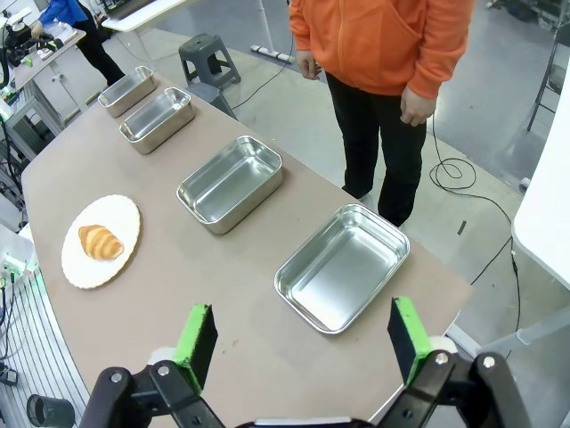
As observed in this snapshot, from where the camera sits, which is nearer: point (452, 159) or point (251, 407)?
point (251, 407)

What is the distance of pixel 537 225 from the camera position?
0.466m

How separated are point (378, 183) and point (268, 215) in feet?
3.871

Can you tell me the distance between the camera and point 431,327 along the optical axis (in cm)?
41.9

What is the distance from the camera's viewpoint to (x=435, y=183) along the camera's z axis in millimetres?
1547

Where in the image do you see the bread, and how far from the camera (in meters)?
(101, 242), 0.562 meters

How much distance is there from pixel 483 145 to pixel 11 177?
11.195 feet

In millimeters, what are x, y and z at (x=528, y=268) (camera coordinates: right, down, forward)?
(1157, 229, 1210)

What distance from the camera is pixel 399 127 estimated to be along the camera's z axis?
905mm

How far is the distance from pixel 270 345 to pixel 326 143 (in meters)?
1.538

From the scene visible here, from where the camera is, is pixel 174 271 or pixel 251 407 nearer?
pixel 251 407

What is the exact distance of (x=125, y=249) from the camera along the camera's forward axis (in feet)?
1.904

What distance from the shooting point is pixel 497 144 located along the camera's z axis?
62.78 inches

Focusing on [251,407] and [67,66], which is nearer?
[251,407]

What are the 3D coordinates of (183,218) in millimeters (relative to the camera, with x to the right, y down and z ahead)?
(-197, -4, 603)

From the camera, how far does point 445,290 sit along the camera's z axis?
1.455ft

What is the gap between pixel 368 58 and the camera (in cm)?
64.9

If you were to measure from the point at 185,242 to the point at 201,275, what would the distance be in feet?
0.253
